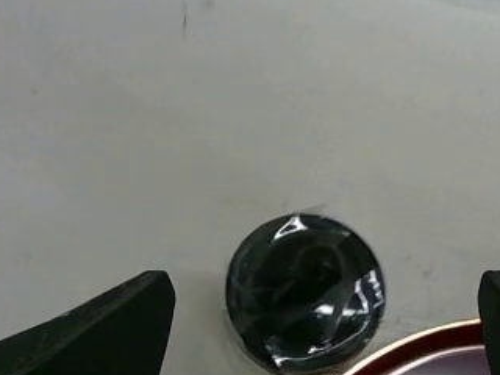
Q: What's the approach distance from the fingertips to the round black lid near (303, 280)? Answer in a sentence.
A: Counting only the direction the gripper points, the round black lid near (303, 280) is ahead of the jaw tips by 4.5 cm.
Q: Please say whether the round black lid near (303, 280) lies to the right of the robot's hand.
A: no
